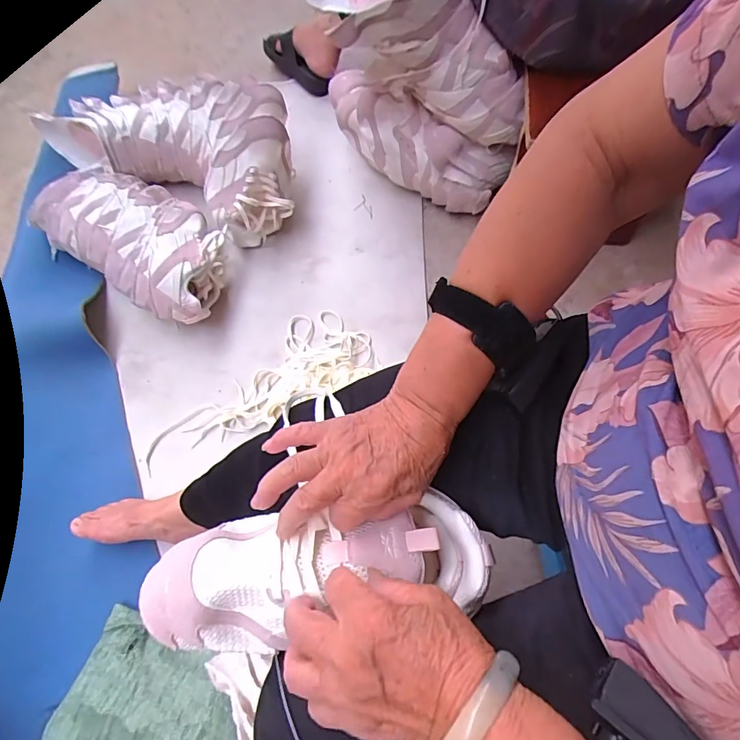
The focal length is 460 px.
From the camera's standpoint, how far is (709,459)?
7.69 inches

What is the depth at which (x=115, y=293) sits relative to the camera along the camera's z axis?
2.660ft

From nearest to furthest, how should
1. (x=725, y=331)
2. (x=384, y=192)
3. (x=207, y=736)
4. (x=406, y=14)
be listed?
(x=725, y=331) < (x=207, y=736) < (x=406, y=14) < (x=384, y=192)

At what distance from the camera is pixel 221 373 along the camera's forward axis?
2.563 ft

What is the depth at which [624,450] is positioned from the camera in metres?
0.260

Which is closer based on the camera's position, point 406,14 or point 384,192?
point 406,14

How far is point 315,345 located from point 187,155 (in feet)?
1.347

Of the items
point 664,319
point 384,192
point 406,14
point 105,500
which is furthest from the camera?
point 384,192

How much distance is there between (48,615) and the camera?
2.124 feet

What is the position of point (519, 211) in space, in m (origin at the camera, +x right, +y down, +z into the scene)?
(0.092, -0.097, 0.281)

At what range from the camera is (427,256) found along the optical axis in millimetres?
865

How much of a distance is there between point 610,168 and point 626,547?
8.34 inches

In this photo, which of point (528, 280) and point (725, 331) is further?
point (528, 280)

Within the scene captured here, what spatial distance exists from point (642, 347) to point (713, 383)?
0.101m

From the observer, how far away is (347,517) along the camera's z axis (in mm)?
310

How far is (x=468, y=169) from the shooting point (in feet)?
2.627

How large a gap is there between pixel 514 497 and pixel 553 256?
0.183 meters

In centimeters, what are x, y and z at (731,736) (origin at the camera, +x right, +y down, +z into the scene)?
(16.7, 16.9, 21.1)

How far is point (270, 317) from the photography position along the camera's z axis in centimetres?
82.2

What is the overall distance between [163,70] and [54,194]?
439 mm

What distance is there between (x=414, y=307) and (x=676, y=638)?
2.115 feet

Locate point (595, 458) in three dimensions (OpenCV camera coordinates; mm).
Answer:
(139, 55, 283)

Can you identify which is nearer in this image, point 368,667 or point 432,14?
point 368,667
